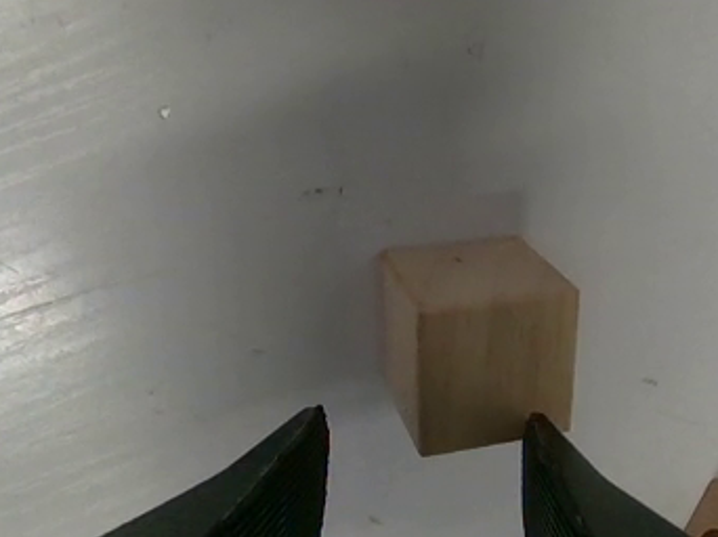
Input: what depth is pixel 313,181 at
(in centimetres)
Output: 15.4 cm.
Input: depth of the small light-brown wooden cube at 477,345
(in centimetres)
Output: 13.9 cm.
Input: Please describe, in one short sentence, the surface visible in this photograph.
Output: The surface is smooth and whitish-grey, with a few small marks and a shiny area on the left.
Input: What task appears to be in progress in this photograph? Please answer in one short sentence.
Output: The gripper appears to be approaching a wooden cube, possibly to grasp it.
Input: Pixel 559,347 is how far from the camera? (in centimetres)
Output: 14.2 cm.
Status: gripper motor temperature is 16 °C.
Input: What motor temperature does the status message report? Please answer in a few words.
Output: It reports 16 °C.
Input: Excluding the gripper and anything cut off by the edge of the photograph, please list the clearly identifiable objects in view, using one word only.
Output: Cube
